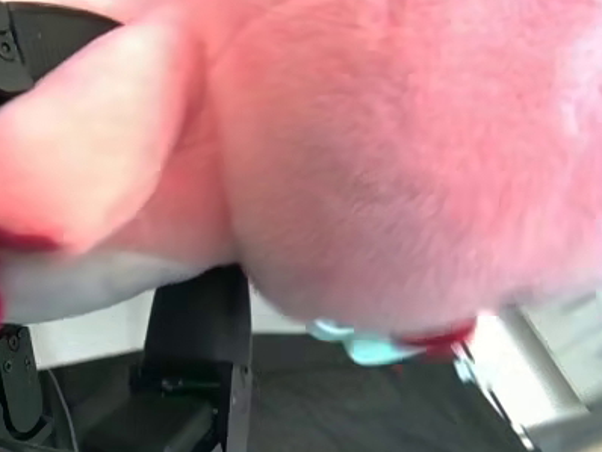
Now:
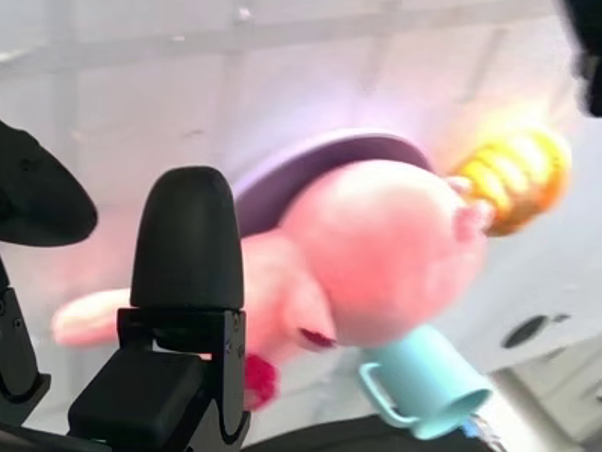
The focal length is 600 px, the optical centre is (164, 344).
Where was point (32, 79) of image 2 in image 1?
out of view
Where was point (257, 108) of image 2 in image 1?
out of view
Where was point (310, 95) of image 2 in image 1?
out of view
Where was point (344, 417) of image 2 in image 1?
[283, 332]
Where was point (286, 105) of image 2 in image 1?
out of view
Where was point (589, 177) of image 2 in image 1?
out of view
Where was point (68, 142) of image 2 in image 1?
out of view
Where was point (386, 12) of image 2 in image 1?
out of view
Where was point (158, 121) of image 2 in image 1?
out of view
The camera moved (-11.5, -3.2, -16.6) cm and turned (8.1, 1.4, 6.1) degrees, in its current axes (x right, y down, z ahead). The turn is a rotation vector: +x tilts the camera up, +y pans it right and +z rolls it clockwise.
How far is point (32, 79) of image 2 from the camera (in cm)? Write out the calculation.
Same point in image 1: out of view, so can't triangulate
Depth by eye ≈ 25.9 cm
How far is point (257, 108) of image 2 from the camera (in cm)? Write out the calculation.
Same point in image 1: out of view, so can't triangulate
Depth by eye ≈ 32.0 cm
